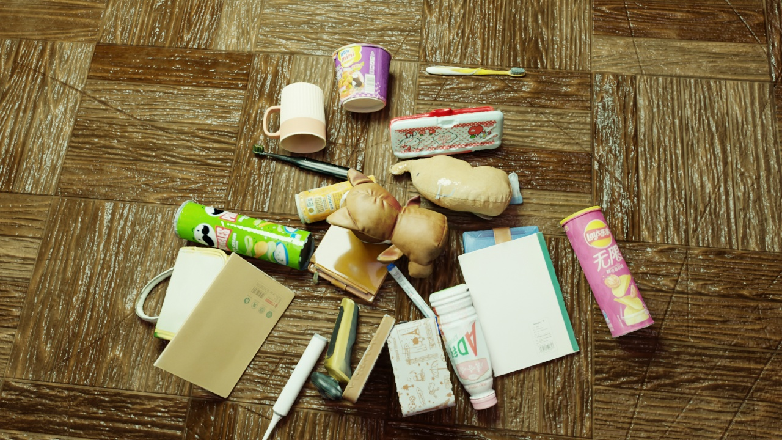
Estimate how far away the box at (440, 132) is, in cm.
101.0
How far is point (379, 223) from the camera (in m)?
0.87
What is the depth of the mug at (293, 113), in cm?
103.8
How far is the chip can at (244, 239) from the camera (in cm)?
98.6
